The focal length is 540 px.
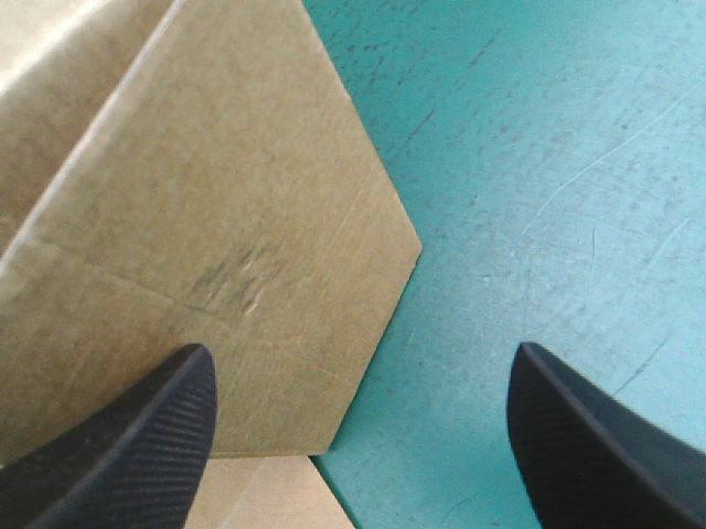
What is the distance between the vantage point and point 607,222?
0.23 meters

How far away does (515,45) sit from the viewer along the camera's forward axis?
273 mm

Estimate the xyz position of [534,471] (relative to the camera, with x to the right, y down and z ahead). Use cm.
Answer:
(3.5, 4.5, 10.7)

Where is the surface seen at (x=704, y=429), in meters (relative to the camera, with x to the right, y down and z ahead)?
(0.130, 0.071, 0.203)

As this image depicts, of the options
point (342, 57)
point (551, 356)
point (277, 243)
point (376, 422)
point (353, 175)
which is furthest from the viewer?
point (342, 57)

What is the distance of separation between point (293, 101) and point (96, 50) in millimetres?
48

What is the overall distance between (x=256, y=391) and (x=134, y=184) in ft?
0.29

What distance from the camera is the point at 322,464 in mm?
236

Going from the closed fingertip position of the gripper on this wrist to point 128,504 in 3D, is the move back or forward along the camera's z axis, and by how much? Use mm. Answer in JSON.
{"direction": "back", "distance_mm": 42}

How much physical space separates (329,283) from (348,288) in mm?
17

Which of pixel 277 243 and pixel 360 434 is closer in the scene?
pixel 277 243

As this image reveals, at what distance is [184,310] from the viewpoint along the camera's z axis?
11.4 cm

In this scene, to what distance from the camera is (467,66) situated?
0.28 metres

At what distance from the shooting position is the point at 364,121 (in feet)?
0.93

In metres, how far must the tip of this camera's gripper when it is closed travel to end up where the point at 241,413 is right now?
0.05

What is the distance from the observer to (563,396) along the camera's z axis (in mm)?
94

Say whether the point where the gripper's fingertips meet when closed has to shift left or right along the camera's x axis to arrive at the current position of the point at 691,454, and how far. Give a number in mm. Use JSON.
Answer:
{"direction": "right", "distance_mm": 46}

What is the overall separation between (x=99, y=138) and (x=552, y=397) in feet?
0.28

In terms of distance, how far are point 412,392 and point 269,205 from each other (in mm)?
138

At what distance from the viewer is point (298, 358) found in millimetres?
177

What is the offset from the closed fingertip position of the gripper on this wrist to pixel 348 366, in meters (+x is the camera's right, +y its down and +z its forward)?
(-0.003, 0.020, 0.101)

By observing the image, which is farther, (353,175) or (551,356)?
(353,175)

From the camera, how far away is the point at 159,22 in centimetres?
8.3

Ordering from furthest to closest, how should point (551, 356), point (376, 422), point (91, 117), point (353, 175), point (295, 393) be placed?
point (376, 422) → point (295, 393) → point (353, 175) → point (551, 356) → point (91, 117)

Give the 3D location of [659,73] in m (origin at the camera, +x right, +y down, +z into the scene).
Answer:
(0.139, -0.075, 0.249)

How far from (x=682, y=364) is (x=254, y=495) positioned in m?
0.18
